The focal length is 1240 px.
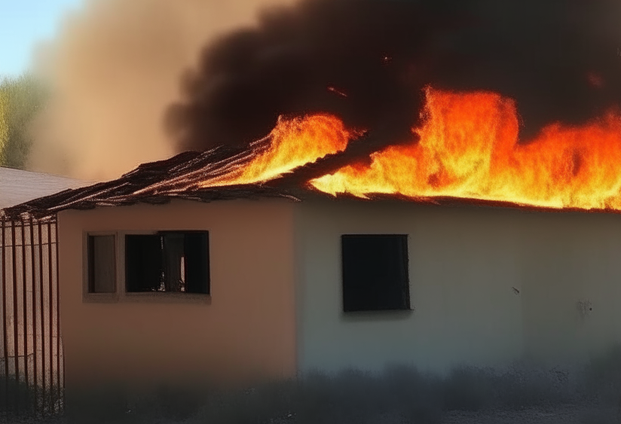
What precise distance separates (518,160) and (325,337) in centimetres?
405

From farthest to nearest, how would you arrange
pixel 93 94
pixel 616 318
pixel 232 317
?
pixel 93 94 > pixel 616 318 > pixel 232 317

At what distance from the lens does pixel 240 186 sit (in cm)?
1346

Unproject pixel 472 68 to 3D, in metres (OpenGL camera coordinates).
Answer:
(2.03, 1.80, -15.46)

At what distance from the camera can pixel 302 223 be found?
44.9 feet

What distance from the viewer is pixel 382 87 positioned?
16.4 m

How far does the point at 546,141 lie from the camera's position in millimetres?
15964

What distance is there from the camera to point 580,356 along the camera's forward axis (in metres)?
16.7

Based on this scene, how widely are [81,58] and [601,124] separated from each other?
922 centimetres

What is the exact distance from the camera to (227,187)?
13.6 m

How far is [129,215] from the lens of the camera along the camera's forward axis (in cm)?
1529

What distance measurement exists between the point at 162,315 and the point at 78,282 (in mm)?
1474

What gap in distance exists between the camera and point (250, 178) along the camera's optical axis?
14.6 m

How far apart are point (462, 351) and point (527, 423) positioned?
168cm

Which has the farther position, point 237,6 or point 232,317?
point 237,6

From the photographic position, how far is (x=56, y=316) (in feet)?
52.0

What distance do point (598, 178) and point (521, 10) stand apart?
3.16 metres

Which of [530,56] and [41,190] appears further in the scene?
[41,190]

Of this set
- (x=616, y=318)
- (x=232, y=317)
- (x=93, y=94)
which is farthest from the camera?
(x=93, y=94)

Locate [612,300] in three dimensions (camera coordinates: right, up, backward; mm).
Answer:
(4186, -1234, -17149)

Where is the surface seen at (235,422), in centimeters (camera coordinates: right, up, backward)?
(-77, -218, -1291)

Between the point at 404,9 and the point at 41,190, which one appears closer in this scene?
the point at 404,9

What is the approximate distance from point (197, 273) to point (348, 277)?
1.84 metres
